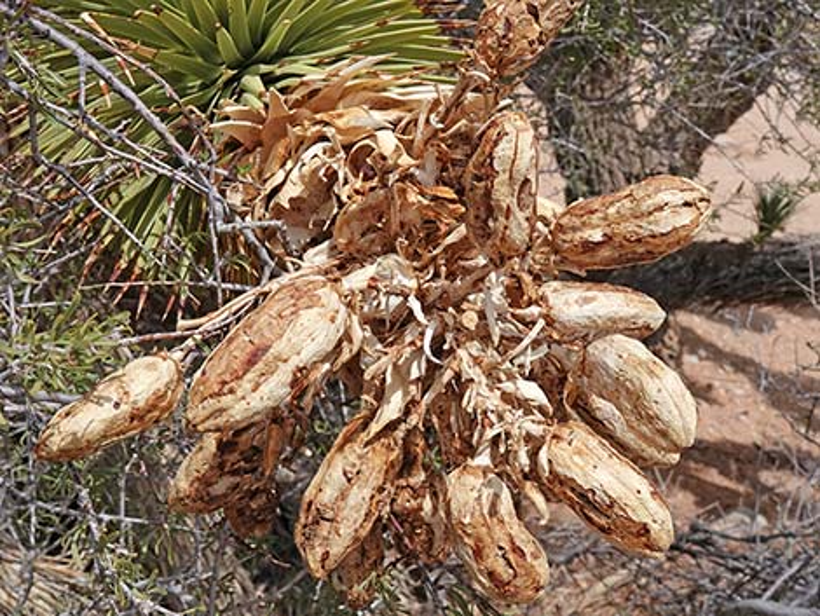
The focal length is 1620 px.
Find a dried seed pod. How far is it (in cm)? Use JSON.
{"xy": [346, 496], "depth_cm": 74.4}
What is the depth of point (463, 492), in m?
0.729
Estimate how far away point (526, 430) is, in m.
0.735
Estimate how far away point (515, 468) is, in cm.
73.7
